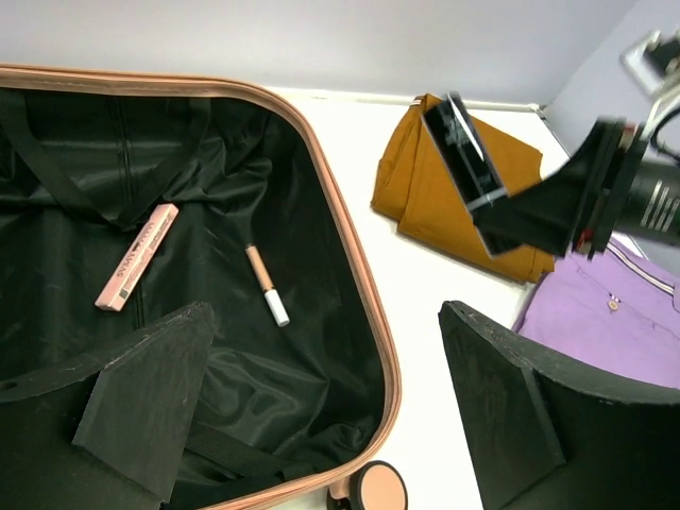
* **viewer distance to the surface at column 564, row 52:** 0.80 metres
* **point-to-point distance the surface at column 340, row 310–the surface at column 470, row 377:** 0.28 metres
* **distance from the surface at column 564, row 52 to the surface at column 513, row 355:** 0.92 metres
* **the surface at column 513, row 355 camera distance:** 0.09 metres
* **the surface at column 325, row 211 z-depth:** 0.43 metres
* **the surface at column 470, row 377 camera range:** 0.12 metres
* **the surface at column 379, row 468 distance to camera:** 0.35 metres
